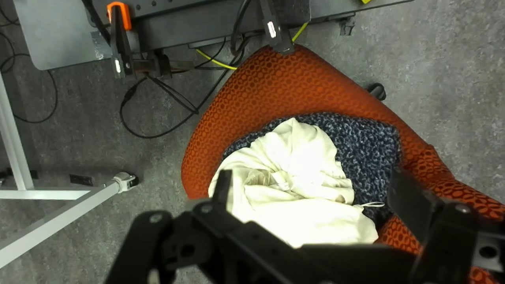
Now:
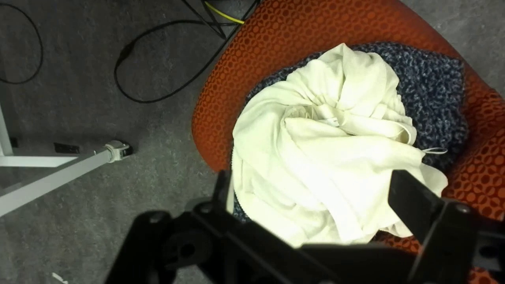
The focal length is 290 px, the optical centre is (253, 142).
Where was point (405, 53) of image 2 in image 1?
[345, 125]
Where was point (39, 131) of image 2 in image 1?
[56, 164]
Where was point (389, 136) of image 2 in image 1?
[329, 198]
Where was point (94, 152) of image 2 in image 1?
[104, 185]
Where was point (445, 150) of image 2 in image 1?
[382, 203]
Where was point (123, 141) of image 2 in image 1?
[129, 173]
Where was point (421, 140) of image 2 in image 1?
[362, 195]
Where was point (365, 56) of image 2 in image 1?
[310, 130]
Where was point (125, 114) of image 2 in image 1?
[131, 148]
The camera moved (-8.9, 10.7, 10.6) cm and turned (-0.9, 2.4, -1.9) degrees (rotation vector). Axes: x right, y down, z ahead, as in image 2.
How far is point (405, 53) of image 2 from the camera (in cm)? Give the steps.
In image 1: (345, 125)
Lens distortion: small
Corrected for the turn = (345, 125) rotated by (0.9, -2.4, 1.9) degrees = (332, 123)
Shift in x = 332 - 405 = -73 px
Pixels from centre = 332 - 253 = 79 px
Depth = (focal length · move right - pixels from centre · move ahead) / shift = (290 · (-8.9) - 79 · 10.6) / (-73) = (-2581 - 837.4) / (-73) = -3418.4 / (-73) = 46.8 cm
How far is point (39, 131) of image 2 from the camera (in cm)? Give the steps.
In image 1: (56, 164)
Lens distortion: small
Corrected for the turn = (56, 164) rotated by (0.9, -2.4, 1.9) degrees = (37, 153)
Shift in y = 153 - 131 = 22 px
Pixels from centre = 153 - 142 = 11 px
Depth = (focal length · move down - pixels from centre · move ahead) / shift = (290 · 10.7 - 11 · 10.6) / 22 = (3103 - 116.6) / 22 = 2986.4 / 22 = 135.7 cm
